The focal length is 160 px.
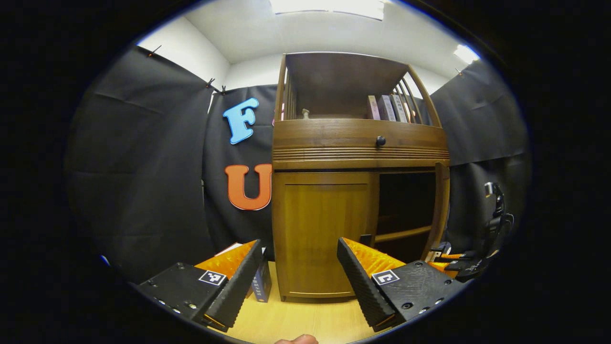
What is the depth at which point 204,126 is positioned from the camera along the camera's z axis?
75.2 centimetres

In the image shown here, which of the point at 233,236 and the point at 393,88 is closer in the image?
the point at 393,88

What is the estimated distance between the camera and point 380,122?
1.192 ft

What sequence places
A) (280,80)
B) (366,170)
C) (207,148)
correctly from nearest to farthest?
1. (366,170)
2. (280,80)
3. (207,148)

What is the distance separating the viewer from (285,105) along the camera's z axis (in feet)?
1.650

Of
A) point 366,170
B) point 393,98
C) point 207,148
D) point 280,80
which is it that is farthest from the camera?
point 207,148

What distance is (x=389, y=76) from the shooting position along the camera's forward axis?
52.8cm

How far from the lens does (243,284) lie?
75 mm

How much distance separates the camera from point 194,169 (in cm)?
69.2

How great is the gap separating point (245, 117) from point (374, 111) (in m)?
0.744

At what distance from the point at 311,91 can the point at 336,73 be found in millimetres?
192

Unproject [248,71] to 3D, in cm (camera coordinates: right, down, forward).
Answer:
(-62.5, -130.0, 126.4)

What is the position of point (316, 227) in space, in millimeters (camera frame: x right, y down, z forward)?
(29, 153, 362)

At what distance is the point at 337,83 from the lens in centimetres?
64.6

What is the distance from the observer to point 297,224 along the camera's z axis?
14.32 inches

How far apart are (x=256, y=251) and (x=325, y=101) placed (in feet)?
2.868

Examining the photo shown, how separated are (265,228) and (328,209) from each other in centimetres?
61.3

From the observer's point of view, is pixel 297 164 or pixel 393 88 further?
pixel 393 88

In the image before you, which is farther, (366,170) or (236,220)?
(236,220)

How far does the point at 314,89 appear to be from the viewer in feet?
2.298

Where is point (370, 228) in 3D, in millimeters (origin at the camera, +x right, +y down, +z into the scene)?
(175, 165, 355)

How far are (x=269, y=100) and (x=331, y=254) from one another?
3.321ft

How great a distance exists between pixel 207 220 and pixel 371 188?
96.9cm
